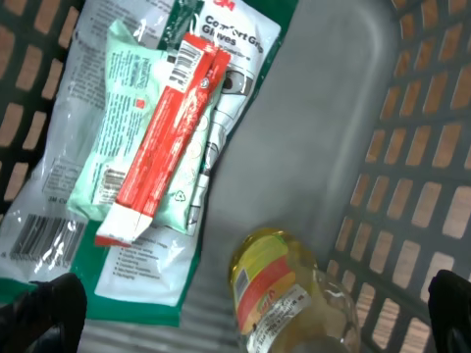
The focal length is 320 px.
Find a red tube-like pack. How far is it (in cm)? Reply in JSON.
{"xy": [201, 62], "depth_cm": 21.1}
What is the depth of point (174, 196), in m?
0.22
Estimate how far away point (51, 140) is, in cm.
20.7
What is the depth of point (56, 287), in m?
0.08
